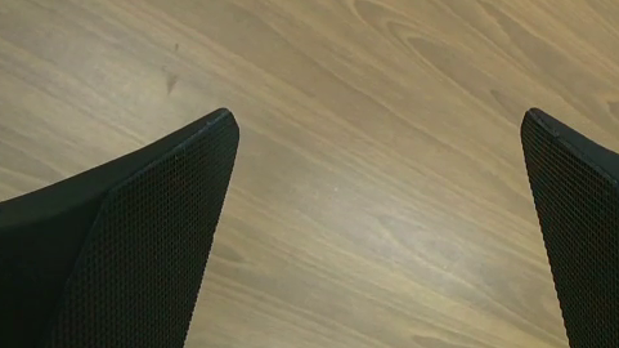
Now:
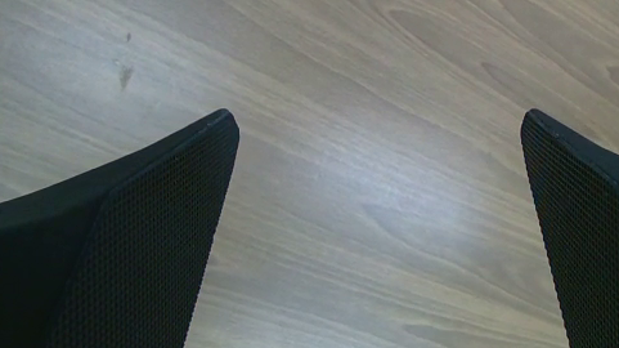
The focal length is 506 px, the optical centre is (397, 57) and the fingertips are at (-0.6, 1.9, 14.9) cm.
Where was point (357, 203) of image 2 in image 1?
[373, 213]
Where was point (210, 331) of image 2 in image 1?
[232, 326]
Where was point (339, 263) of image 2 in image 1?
[354, 270]
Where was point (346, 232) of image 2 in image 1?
[362, 241]
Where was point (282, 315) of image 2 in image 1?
[299, 315]
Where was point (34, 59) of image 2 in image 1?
[93, 61]
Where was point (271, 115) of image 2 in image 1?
[298, 126]
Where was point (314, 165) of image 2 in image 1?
[335, 175]
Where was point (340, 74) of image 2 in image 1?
[362, 92]
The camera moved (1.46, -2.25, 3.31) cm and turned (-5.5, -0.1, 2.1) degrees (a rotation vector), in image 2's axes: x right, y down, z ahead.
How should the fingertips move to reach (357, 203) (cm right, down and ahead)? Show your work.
Match in image 1: (373, 213)
Lens distortion: small
Without the rotation = (373, 213) rotated by (5.5, 0.1, -2.1) degrees = (379, 162)
Parallax in y = 162 - 203 = -41 px
Pixels from centre = 162 - 57 = 105 px
Depth = (focal length * move down - pixels from centre * move ahead) / parallax = (506 * (-2.25) - 105 * 3.31) / (-41) = (-1138.5 - 347.55) / (-41) = -1486.05 / (-41) = 36.2 cm
Right of the camera = (x - centre x) * depth / focal length = (357 - 397) * 36.2 / 506 = -2.9 cm
Down from the camera = (y - centre y) * depth / focal length = (203 - 57) * 36.2 / 506 = 10.4 cm
Offset = (right, down, depth) - fingertips = (-2.9, 10.4, 36.2) - (-0.6, 1.9, 14.9) = (-2.3, 8.5, 21.3) cm
Between the fingers? no
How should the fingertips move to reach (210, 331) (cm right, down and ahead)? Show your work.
Match in image 1: (232, 326)
Lens distortion: small
Without the rotation = (232, 326) rotated by (5.5, 0.1, -2.1) degrees = (249, 272)
Parallax in y = 272 - 331 = -59 px
Pixels from centre = 272 - 57 = 215 px
Depth = (focal length * move down - pixels from centre * move ahead) / parallax = (506 * (-2.25) - 215 * 3.31) / (-59) = (-1138.5 - 711.65) / (-59) = -1850.15 / (-59) = 31.4 cm
Right of the camera ≈ -11.8 cm
Down from the camera ≈ 17.2 cm
Offset = (right, down, depth) - fingertips = (-11.8, 17.2, 31.4) - (-0.6, 1.9, 14.9) = (-11.2, 15.3, 16.5) cm
Between the fingers? no
